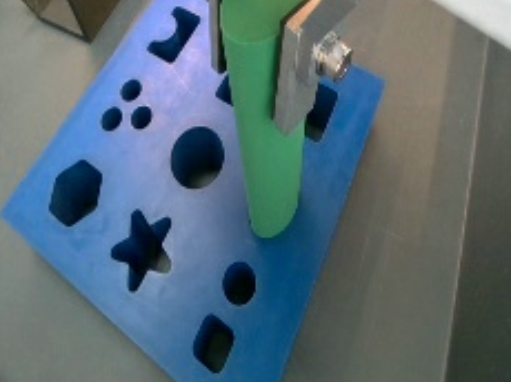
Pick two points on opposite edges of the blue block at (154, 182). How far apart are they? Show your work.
True span ≈ 22.6 cm
Endpoints: (57, 138), (323, 261)
Span in pixels = √((323 − 57)² + (261 − 138)²) = 293 px
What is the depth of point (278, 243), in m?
0.24
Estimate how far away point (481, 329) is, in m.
0.23
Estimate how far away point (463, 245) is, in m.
0.28
